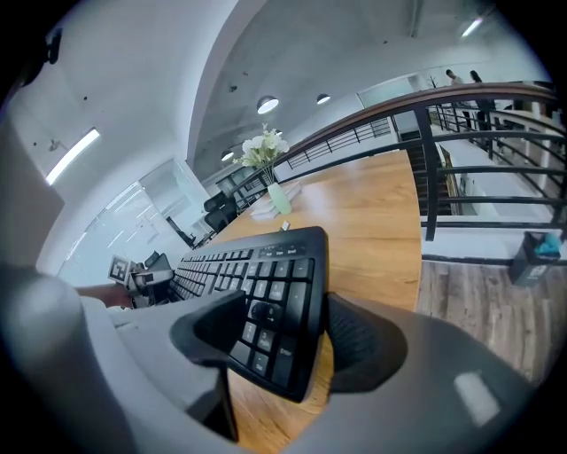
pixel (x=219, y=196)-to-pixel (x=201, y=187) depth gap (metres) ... 1.08
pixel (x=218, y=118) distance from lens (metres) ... 3.41
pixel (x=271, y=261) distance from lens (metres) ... 0.11
